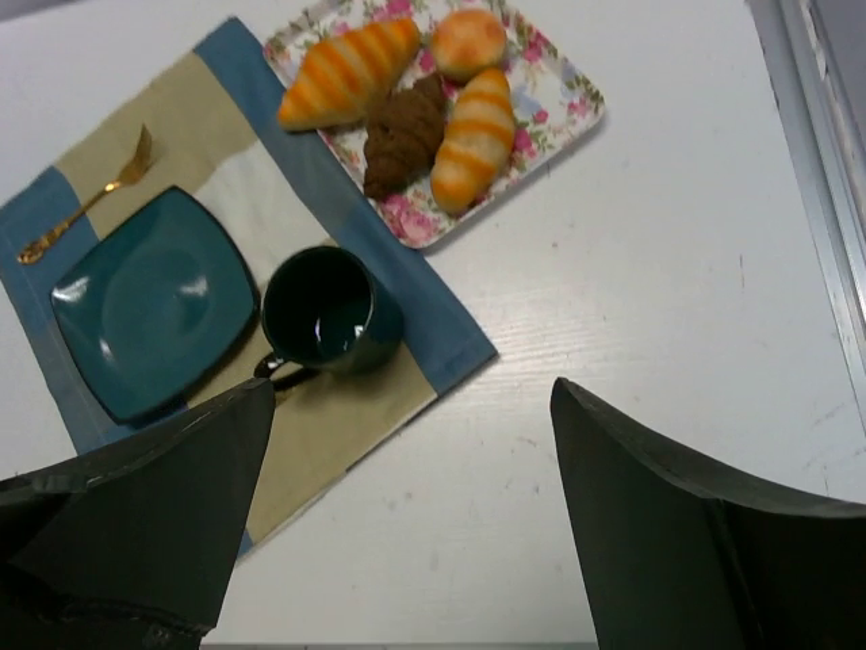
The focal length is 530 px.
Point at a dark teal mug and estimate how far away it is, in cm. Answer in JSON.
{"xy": [321, 312], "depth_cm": 45.6}
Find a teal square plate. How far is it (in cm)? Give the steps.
Location: (149, 301)
Edge pixels: (78, 372), (233, 243)
Span in the image = √((233 - 78)² + (372 - 243)²) = 202 px
True span ≈ 19.0 cm
Distance from the camera = focal length × true span / span in the image = 530 × 19.0 / 202 = 49.9 cm
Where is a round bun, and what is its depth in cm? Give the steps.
Location: (467, 41)
Edge pixels: (435, 59), (502, 24)
Span in the image = √((502 - 435)² + (59 - 24)²) = 76 px
True span ≈ 6.6 cm
Distance from the camera = focal length × true span / span in the image = 530 × 6.6 / 76 = 46.0 cm
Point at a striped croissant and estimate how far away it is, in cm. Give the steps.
Location: (348, 71)
Edge pixels: (281, 102), (415, 56)
Span in the image = √((415 - 281)² + (102 - 56)²) = 142 px
True span ≈ 13.3 cm
Distance from the camera = focal length × true span / span in the image = 530 × 13.3 / 142 = 49.6 cm
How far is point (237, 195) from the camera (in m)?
0.52
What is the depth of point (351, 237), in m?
0.48
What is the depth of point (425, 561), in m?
0.41
